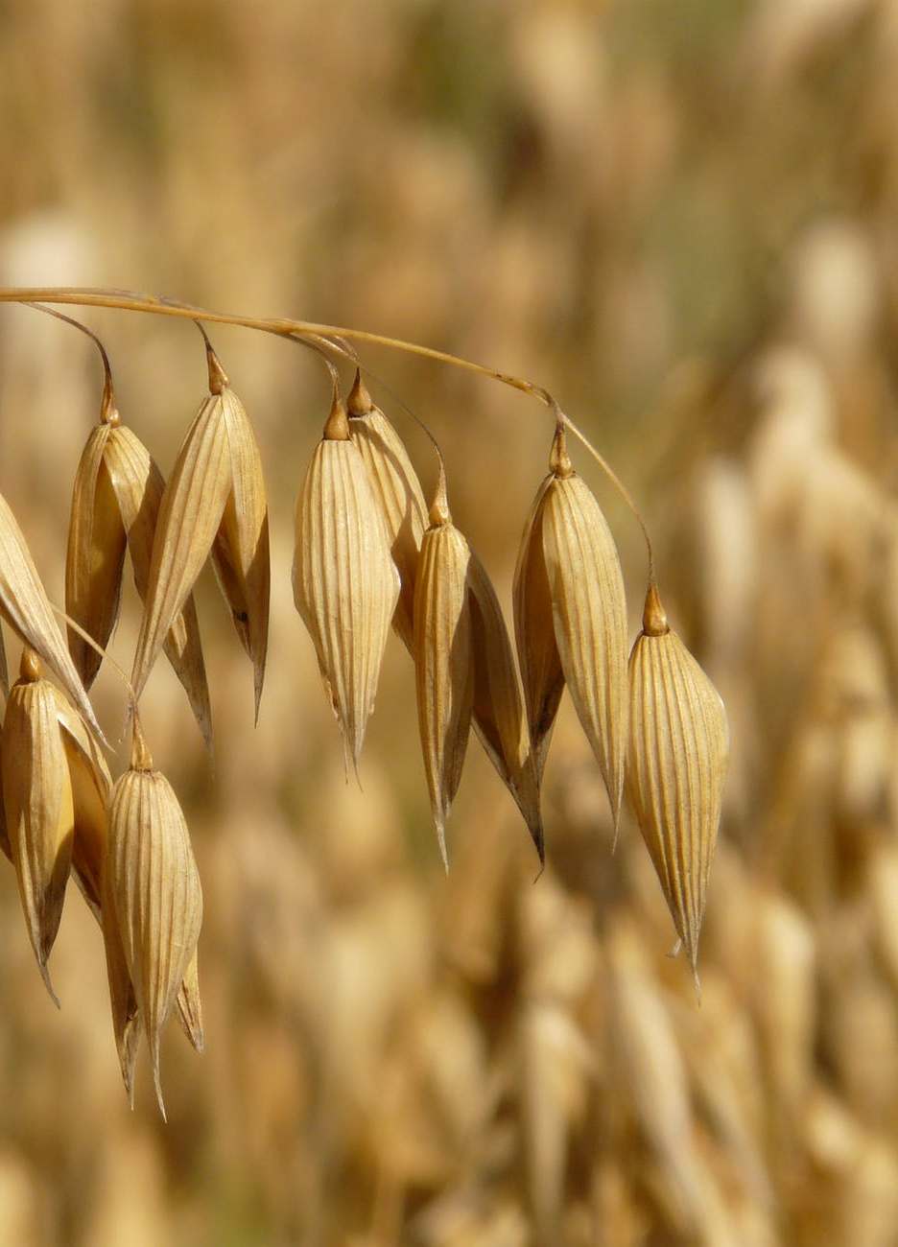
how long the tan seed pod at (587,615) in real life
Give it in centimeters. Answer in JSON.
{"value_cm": 2.4}
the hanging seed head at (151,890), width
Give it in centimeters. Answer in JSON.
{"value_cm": 0.5}
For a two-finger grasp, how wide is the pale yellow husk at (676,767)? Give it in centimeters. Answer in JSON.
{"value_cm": 0.6}
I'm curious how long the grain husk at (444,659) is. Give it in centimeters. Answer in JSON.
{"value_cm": 2.4}
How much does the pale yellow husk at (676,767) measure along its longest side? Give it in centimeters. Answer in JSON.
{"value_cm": 2.4}
